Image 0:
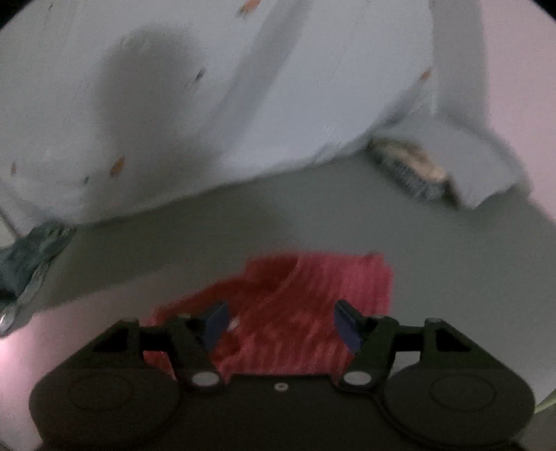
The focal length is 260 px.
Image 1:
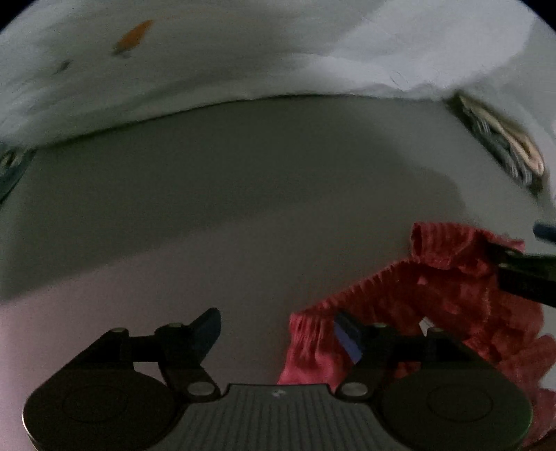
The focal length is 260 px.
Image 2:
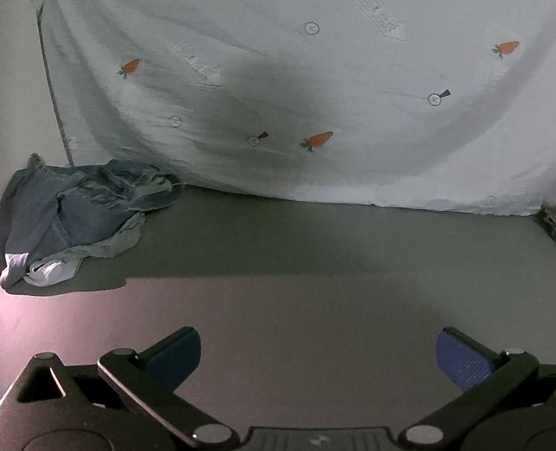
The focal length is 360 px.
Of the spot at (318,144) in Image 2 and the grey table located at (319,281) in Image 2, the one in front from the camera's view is the grey table located at (319,281) in Image 2.
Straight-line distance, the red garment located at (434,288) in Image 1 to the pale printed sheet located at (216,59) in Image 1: 39 cm.
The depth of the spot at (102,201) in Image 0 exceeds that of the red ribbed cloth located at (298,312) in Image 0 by 28 cm.
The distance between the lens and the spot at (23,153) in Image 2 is 73 cm.
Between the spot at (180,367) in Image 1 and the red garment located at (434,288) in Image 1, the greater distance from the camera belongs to the red garment located at (434,288) in Image 1.
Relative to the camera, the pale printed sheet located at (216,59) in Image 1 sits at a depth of 29 cm.
